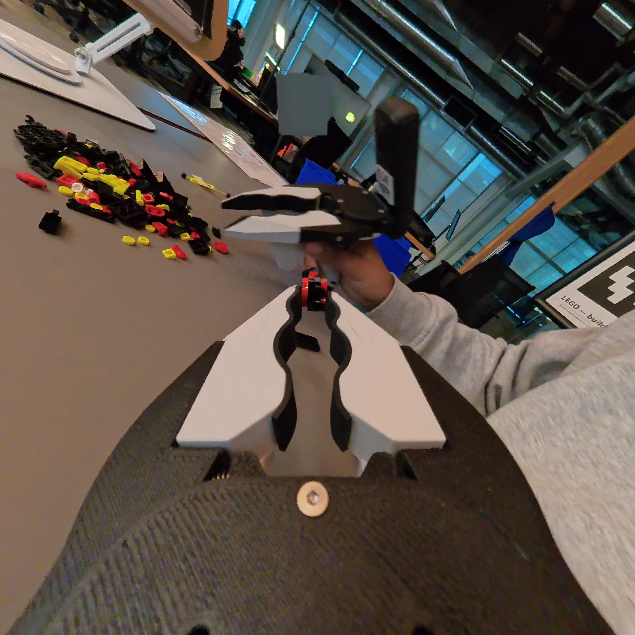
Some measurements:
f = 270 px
**What distance separates the spot at pixel (x=343, y=591) from the camera? Answer in m. Return JSON.**
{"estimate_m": 0.04}

**How far from the spot at pixel (x=336, y=157) is the spot at pixel (x=343, y=591)? Answer in m. Return JSON.**
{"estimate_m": 2.97}

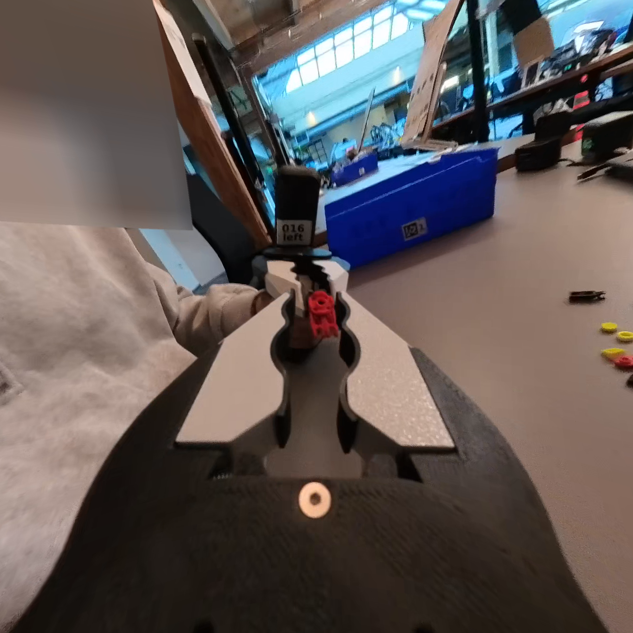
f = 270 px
**What distance separates the spot at pixel (x=411, y=490) from the camera? Answer in m. Return JSON.**
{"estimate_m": 0.05}

**How far from the spot at pixel (x=205, y=2) is the spot at pixel (x=215, y=340)? Answer in m. Return JSON.**
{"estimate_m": 5.13}

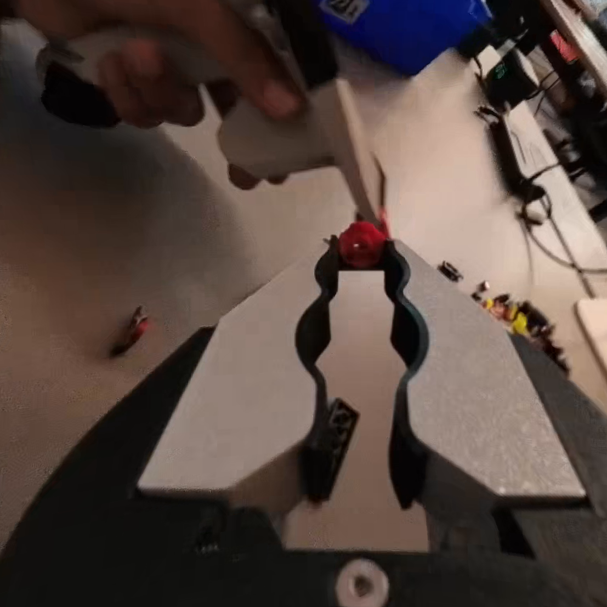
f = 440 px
**What distance separates the spot at pixel (x=145, y=451) from the camera? Answer in m. Return JSON.**
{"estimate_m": 0.07}

**How far from the spot at pixel (x=145, y=451) is the spot at pixel (x=499, y=401)? Answer in m. Return JSON.**
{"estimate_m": 0.06}

